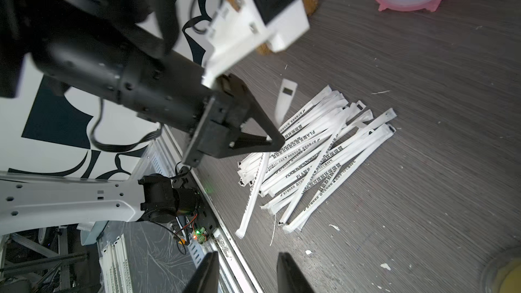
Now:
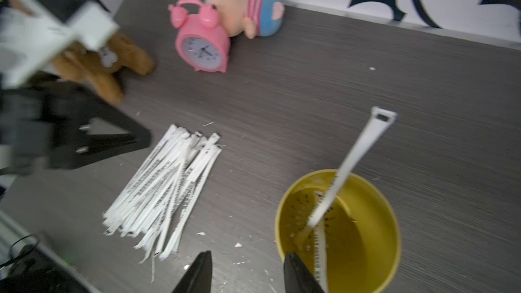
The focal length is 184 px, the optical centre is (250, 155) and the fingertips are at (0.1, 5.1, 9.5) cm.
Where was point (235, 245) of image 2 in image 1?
[380, 264]
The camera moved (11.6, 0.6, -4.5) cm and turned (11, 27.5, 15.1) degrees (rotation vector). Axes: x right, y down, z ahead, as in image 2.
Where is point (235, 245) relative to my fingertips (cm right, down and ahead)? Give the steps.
In image 1: (380, 264)
Lens distortion: small
With the camera's turn undone = (380, 264) rotated by (-11, -27.5, -15.1) degrees = (306, 262)
Parallax in x = 306 - 235 = 71 px
Pixels from centre = 306 - 250 = 56 px
Depth = (focal length × move right - pixels from centre × move ahead) / parallax = (184 × 11.6 - 56 × (-4.5)) / 71 = (2134.4 - (-252)) / 71 = 2386.4 / 71 = 33.6 cm
Right of the camera ≈ -2.8 cm
Down from the camera ≈ 15.3 cm
From the fingertips = (right, down, depth) - fingertips = (-2.8, 15.3, 33.6) - (0.1, 5.1, 9.5) = (-2.9, 10.2, 24.1) cm
Would the fingertips close on that exact spot? no
